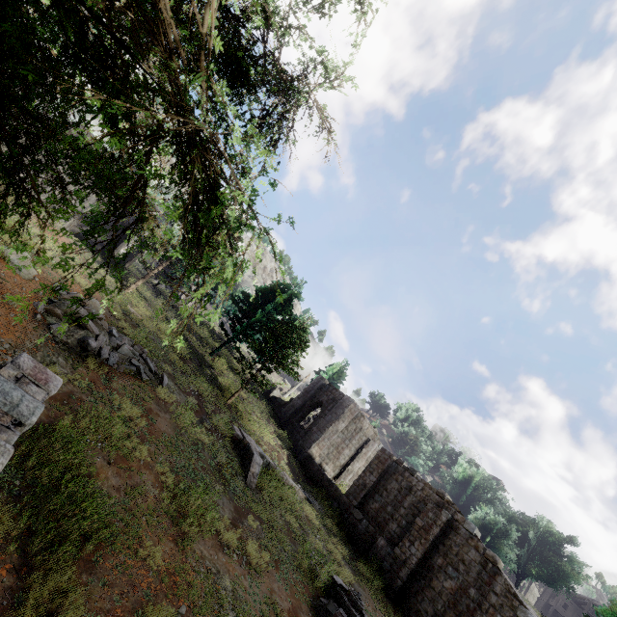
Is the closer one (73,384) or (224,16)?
(224,16)

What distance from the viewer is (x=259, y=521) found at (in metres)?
12.5

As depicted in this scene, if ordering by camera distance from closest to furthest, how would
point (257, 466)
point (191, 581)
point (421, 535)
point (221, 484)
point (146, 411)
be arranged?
1. point (191, 581)
2. point (146, 411)
3. point (221, 484)
4. point (257, 466)
5. point (421, 535)

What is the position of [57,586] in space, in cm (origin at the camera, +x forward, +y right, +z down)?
(510, -415, 460)

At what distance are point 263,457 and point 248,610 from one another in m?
9.25

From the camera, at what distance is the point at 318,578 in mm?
11883

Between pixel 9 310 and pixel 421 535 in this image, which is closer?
pixel 9 310

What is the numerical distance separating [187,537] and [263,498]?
6933 millimetres

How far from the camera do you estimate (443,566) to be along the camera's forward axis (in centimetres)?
1600

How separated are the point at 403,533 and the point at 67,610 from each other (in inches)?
721

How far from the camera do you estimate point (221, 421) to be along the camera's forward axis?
52.0 ft

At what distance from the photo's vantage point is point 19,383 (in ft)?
14.7

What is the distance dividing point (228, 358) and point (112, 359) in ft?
83.8

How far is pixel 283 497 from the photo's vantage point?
643 inches

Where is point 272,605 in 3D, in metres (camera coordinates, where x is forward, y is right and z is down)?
(8.86, -1.04, 8.54)

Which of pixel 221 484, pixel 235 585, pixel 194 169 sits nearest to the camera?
pixel 194 169

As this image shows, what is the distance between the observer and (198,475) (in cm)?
1118

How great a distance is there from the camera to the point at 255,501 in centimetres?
1360

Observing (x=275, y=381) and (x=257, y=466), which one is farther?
(x=275, y=381)

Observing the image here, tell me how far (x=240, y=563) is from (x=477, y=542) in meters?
13.4

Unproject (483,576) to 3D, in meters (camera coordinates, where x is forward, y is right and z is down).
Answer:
(14.91, 8.45, 12.93)

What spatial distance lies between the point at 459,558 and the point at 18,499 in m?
19.1

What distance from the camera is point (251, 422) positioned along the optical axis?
21.1 metres
